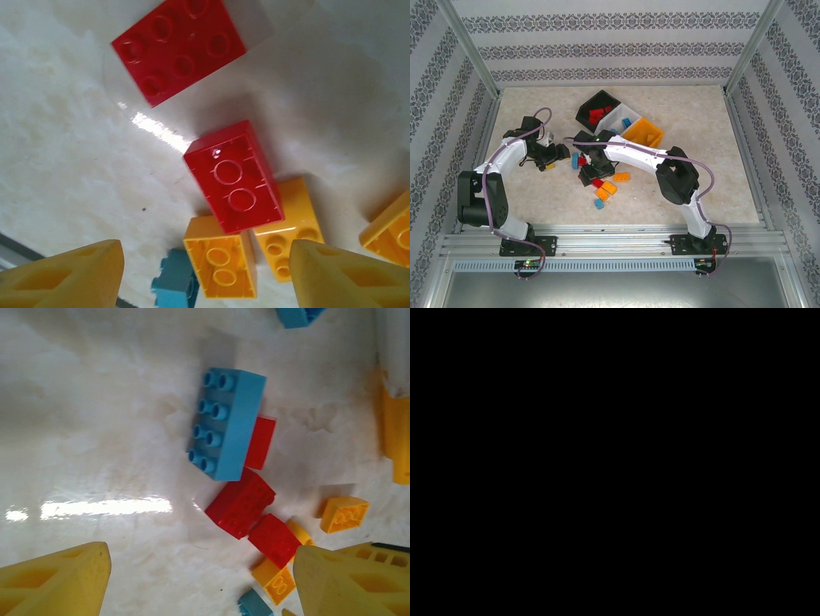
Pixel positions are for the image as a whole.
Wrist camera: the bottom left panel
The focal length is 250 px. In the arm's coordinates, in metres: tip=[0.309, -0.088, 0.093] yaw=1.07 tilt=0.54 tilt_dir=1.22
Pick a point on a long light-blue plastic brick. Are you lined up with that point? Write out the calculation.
Long light-blue plastic brick: at (225, 423)
Spot straight below the gripper: (137, 477)
Error right in the image ≈ 0.043 m
Error up in the image ≈ 0.035 m
Image right, in the arm's axes = (cos(yaw), sin(yaw)) = (cos(1.07), sin(1.07)) = (0.480, 0.877)
Image up, in the arm's axes = (-sin(yaw), cos(yaw)) = (-0.877, 0.480)
Move = error right * image right + error up * image up = 0.043 * (0.480, 0.877) + 0.035 * (-0.877, 0.480) = (-0.010, 0.055) m
Goal = tip + move = (0.309, -0.088) + (-0.010, 0.055) = (0.299, -0.033) m
Length of the move = sqrt((-0.010)^2 + 0.055^2) = 0.056 m
Lined up (within 0.02 m)? 0.056 >= 0.02, so no
